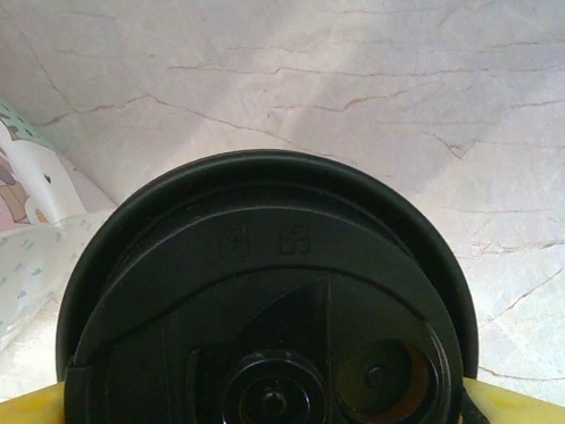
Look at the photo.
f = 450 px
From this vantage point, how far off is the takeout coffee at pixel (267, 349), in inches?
3.0in
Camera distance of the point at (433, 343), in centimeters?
8.1cm
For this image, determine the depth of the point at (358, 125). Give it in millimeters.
209mm
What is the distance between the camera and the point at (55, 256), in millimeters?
161mm
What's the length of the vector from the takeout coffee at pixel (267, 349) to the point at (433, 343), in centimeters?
3.0cm
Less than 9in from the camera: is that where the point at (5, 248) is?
yep
